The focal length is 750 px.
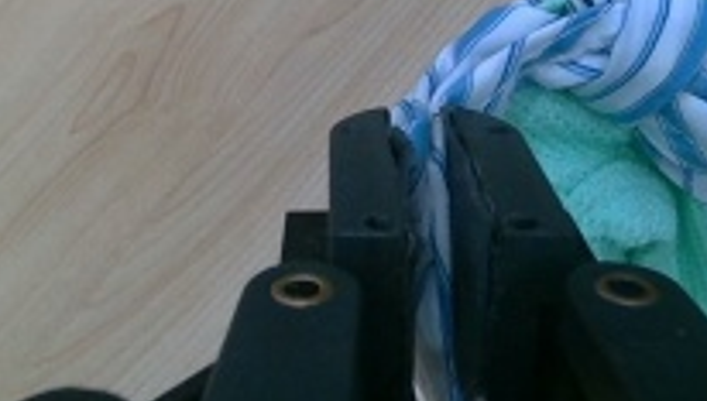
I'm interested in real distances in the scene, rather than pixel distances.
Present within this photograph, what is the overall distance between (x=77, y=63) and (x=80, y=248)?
70 millimetres

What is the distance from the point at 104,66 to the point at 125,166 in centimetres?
4.1

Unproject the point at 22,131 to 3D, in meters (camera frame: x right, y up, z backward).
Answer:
(-0.117, 0.024, -0.259)

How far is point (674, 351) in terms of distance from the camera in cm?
6.2

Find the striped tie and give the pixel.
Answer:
[660, 42]

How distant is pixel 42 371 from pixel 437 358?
179mm

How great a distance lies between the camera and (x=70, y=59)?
0.267m

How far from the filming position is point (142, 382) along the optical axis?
0.740ft

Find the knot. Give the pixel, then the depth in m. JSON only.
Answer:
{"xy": [622, 11], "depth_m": 0.095}

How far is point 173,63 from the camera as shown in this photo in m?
0.260

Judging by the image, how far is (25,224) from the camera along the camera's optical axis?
0.247 meters

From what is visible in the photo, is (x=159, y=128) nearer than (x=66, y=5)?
Yes

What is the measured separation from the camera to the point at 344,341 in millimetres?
65

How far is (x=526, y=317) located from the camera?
0.076m

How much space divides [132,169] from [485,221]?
0.193 m

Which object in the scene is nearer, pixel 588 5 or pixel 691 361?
pixel 691 361

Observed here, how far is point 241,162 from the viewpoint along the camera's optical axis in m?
0.245

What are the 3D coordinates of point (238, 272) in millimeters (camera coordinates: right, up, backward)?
(-36, -22, -233)

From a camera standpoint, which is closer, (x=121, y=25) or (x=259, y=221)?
(x=259, y=221)
